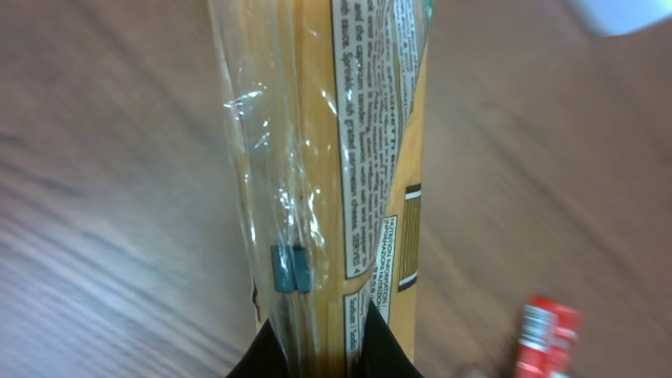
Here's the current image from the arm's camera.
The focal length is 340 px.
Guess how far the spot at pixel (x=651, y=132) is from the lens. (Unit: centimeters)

~30.3 cm

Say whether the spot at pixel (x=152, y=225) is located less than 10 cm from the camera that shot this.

no

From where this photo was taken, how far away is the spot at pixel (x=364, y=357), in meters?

~0.062 m

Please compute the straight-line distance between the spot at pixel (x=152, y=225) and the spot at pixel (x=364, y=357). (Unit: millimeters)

~224 mm

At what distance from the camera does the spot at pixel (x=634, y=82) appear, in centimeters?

~29.7 cm

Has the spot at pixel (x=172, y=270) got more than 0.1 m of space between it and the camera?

yes

